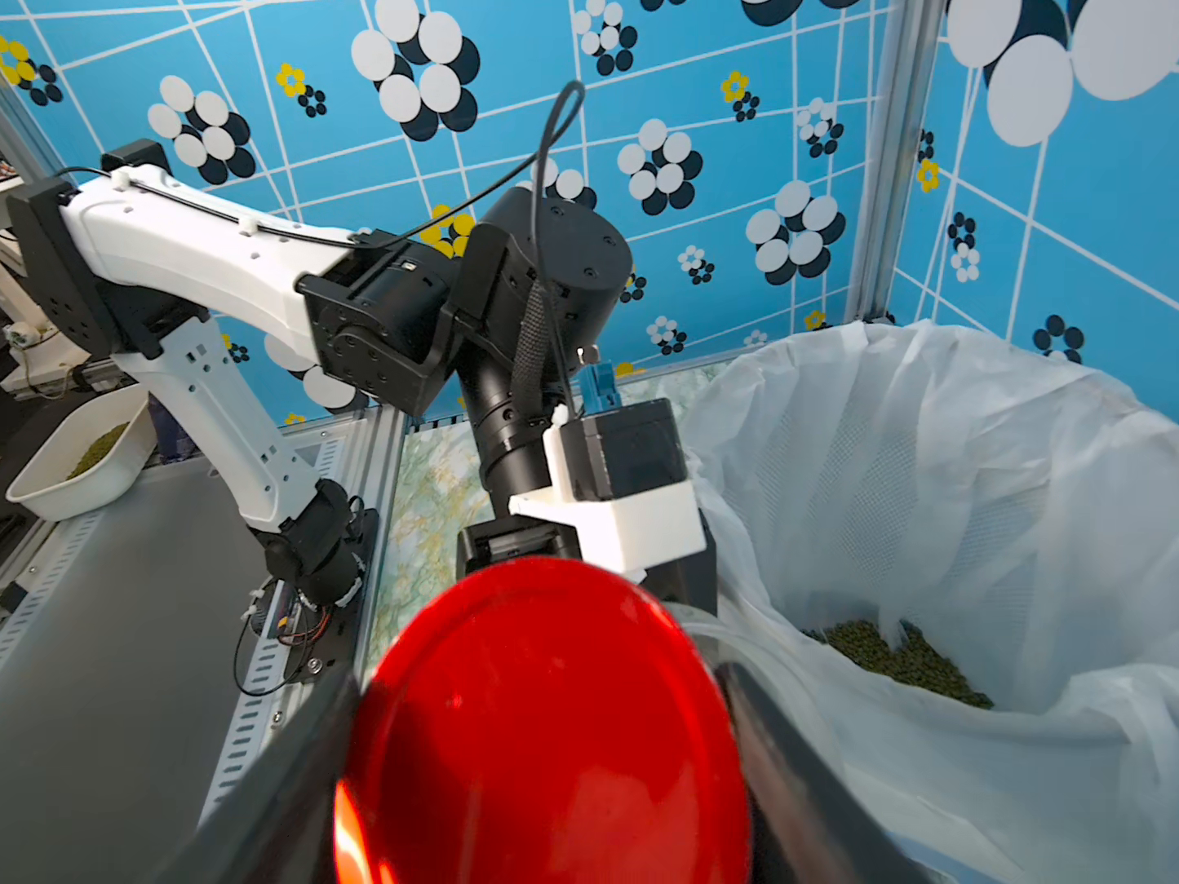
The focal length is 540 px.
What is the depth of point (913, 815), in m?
0.225
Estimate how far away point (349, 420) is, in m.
0.857
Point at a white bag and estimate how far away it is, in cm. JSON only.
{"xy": [943, 481], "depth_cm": 36.6}
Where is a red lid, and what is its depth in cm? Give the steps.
Pixel: (547, 756)
Opposite edges: (355, 721), (729, 721)
Size in the image = 729 - 355 = 374 px
Physical size ~ 5.5 cm
Distance from the camera = focal length * physical size / size in the image = 540 * 5.5 / 374 = 7.9 cm
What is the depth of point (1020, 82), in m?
0.511
